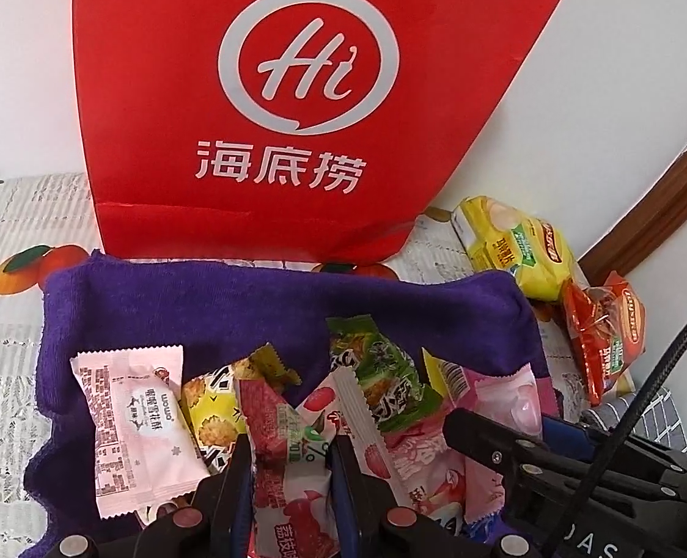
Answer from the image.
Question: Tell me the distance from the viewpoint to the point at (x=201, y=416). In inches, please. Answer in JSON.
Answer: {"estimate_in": 5.7}

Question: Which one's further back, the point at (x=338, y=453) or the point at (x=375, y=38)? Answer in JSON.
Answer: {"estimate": "point at (x=375, y=38)"}

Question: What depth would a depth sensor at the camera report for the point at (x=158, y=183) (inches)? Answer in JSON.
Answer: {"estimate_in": 7.6}

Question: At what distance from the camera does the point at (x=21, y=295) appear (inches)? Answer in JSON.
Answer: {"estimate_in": 7.3}

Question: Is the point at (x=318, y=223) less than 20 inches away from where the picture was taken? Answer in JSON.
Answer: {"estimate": true}

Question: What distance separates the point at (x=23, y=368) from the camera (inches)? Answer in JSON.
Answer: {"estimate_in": 6.2}

